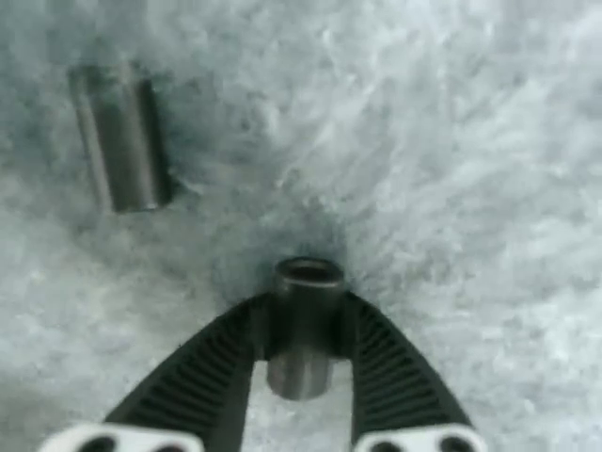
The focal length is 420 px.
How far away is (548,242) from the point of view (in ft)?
0.361

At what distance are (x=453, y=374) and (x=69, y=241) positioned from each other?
0.378 ft

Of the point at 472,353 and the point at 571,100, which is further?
the point at 472,353

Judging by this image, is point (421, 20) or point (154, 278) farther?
point (154, 278)

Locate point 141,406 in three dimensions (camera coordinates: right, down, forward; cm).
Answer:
(-3.2, 3.4, 8.0)

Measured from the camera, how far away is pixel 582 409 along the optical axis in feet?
0.410

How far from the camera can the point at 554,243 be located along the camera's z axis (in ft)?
0.361

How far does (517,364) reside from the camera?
0.122 m

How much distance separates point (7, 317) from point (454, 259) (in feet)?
0.425

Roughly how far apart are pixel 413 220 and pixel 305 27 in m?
0.054

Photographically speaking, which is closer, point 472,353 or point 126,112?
point 126,112

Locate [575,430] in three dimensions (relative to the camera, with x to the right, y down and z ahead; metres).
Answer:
(0.080, 0.062, 0.128)

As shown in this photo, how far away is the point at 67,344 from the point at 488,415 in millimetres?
128

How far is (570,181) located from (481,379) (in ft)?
0.199

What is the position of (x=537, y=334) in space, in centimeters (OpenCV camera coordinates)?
(6.3, 3.0, 11.9)

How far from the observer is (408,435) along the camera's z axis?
0.077 meters

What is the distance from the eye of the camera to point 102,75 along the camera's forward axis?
9.5 cm

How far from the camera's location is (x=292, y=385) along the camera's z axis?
0.112 metres

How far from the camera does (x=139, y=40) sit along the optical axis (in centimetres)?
10.0

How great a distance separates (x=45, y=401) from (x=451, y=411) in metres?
0.125

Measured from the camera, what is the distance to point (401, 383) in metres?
0.089
